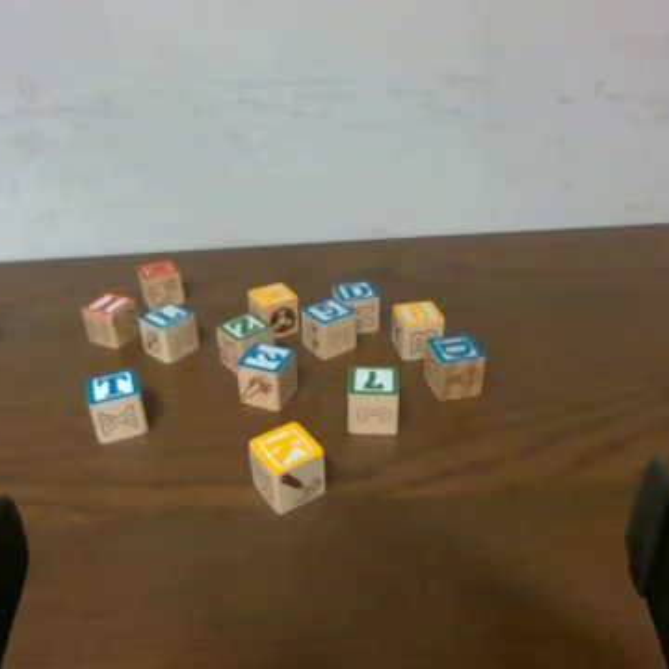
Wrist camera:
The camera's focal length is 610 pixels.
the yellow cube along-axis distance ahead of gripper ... 7.0 inches.
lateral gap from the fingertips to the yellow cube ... 0.7 inches to the left.
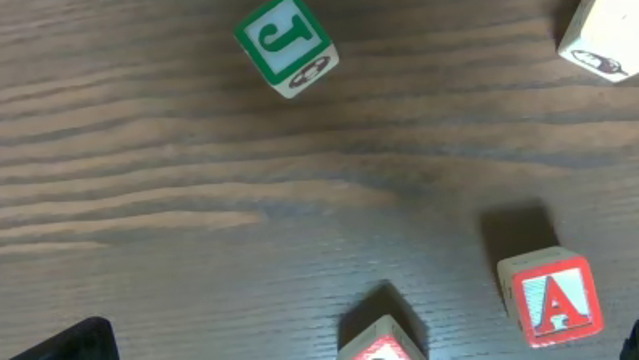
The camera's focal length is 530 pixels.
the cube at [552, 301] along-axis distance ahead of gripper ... 3.4 inches.
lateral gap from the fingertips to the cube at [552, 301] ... 2.8 inches to the right.
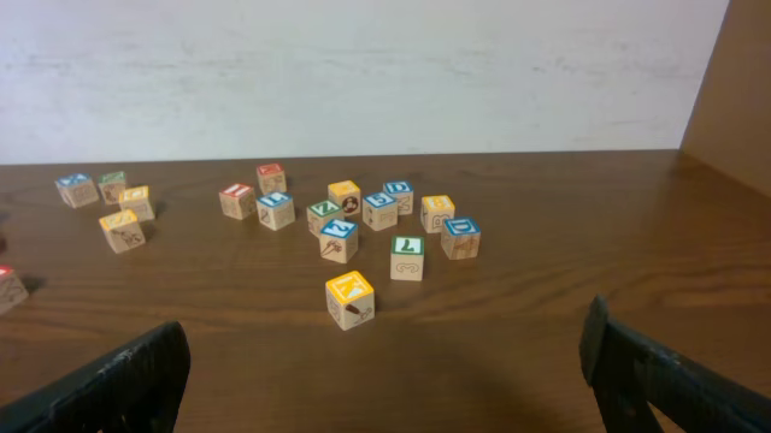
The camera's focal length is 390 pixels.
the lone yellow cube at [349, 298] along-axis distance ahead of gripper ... 7.0 inches.
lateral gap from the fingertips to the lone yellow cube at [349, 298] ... 1.0 inches to the left.
